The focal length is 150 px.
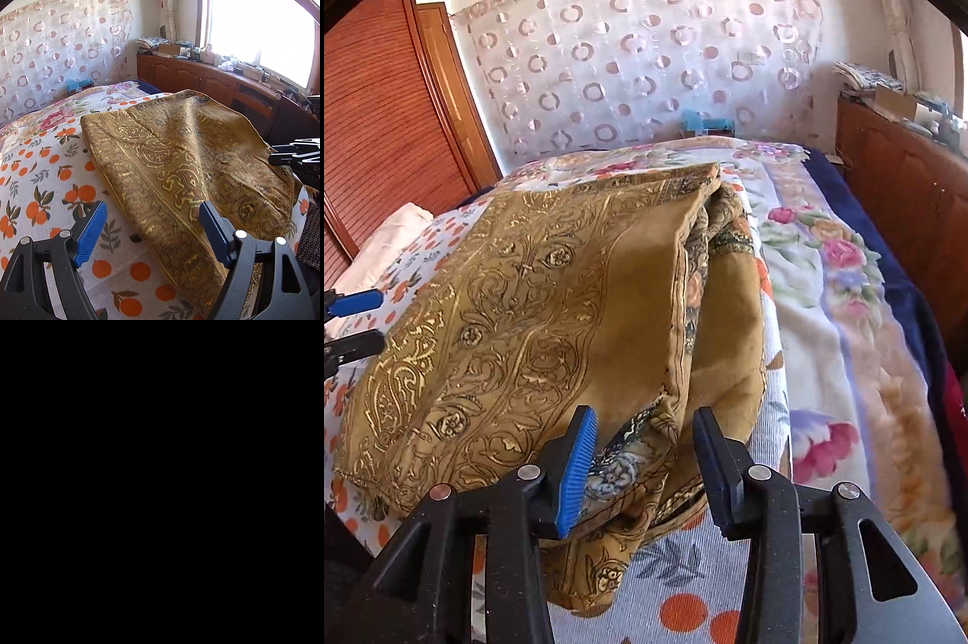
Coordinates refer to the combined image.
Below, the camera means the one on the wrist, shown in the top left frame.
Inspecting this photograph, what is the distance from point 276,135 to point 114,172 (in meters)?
0.780

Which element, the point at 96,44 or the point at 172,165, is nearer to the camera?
the point at 172,165

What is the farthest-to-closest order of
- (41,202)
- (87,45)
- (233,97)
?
(87,45), (233,97), (41,202)

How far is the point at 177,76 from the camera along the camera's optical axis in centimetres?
147.2

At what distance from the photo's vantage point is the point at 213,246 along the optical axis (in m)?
0.077

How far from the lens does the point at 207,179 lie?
184 millimetres

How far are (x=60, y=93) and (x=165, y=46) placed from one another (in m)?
1.380

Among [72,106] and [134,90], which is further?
[134,90]

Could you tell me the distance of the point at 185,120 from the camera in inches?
9.78

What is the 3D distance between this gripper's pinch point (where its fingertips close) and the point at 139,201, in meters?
0.020

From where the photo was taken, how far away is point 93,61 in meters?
1.465

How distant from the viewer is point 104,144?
0.212 meters

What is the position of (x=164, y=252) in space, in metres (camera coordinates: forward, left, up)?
(0.112, -0.005, -0.077)

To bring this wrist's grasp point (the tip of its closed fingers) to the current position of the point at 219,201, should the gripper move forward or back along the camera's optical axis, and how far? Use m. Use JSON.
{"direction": "forward", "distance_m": 0.034}

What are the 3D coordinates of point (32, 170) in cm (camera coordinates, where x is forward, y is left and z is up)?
(18.5, 20.9, -1.6)

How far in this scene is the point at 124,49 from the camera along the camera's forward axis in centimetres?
158.7

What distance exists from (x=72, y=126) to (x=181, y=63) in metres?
1.488

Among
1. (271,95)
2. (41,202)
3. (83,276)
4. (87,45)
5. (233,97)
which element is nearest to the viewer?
(83,276)

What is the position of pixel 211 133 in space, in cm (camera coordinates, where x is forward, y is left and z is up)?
(24.4, -8.6, 4.5)

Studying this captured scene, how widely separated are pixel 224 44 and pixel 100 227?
197.5cm

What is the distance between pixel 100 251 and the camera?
0.409ft

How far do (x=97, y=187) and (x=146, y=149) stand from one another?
0.274ft

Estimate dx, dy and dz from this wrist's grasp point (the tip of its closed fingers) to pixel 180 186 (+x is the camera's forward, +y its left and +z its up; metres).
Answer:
(0.025, -0.027, 0.012)

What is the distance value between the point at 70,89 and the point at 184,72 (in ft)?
4.318

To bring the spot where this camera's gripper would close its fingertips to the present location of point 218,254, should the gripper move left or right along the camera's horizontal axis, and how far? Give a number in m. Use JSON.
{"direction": "right", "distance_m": 0.039}

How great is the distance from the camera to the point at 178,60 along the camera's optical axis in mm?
1365
